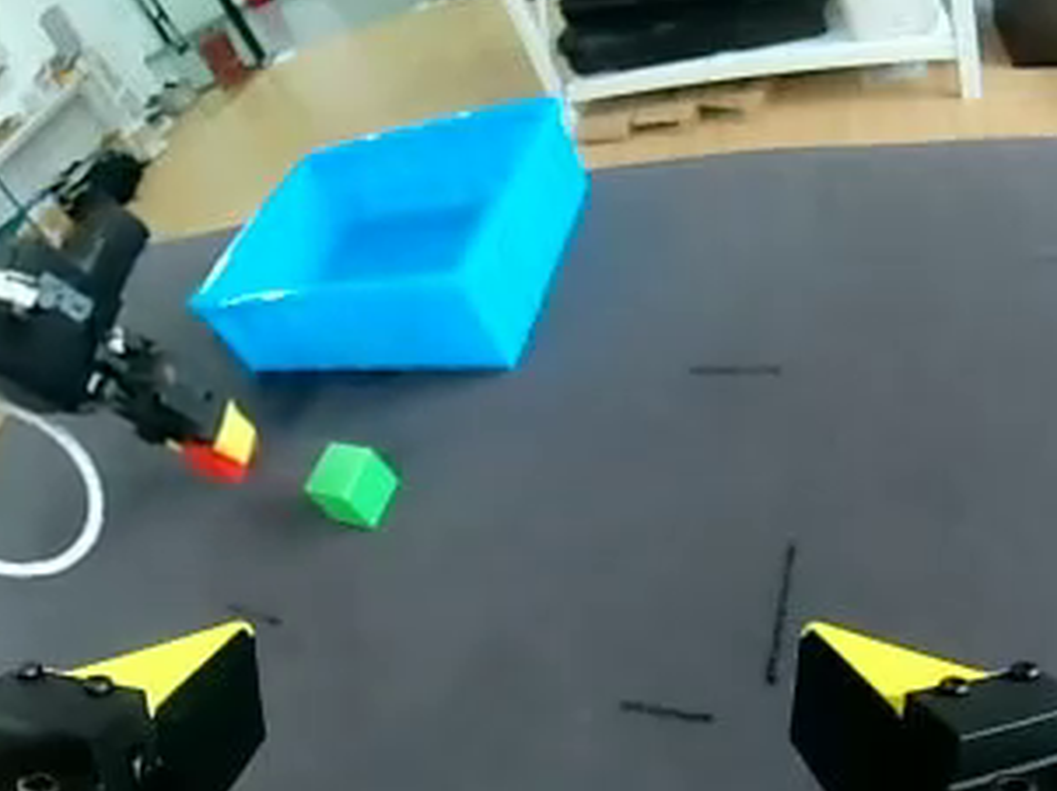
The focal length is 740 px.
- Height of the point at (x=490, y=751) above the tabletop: 0.0cm
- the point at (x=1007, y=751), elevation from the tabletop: 18.2cm
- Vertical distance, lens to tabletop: 26.7cm
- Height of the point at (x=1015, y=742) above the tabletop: 18.2cm
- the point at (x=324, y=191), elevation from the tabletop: 4.6cm
